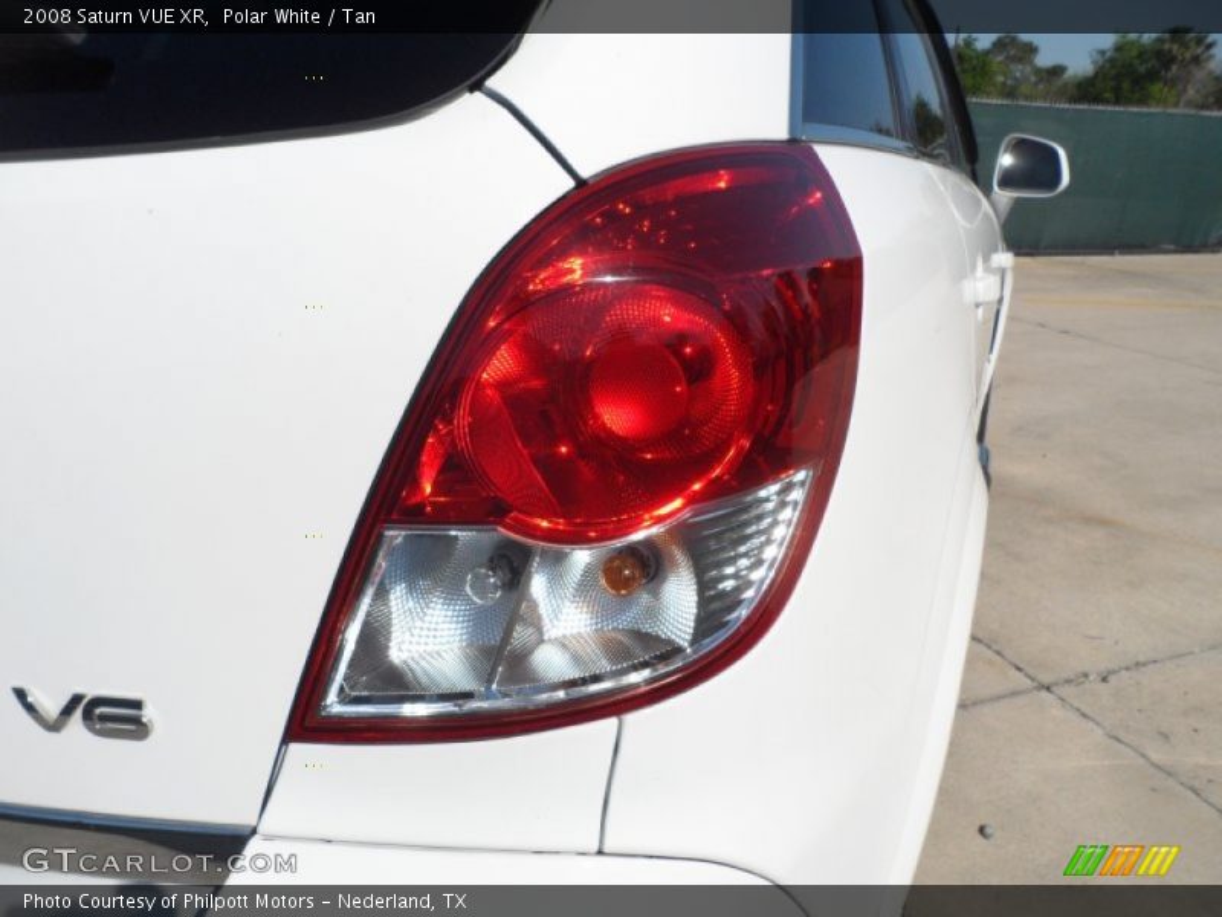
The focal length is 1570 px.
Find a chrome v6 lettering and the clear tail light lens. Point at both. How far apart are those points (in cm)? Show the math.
Chrome v6 lettering: pixel (90, 714), depth ≈ 102.3 cm
Clear tail light lens: pixel (602, 456), depth ≈ 99.6 cm
Difference in the image plane ≈ 37.4 cm
Depth difference = 102.3 - 99.6 = 2.7 cm
Total distance = sqrt(difference in the image plane^2 + depth difference^2) = sqrt(37.4^2 + 2.7^2) = 37.5 cm
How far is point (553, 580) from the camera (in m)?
1.00
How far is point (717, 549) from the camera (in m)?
1.01
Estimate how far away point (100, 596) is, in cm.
100.4
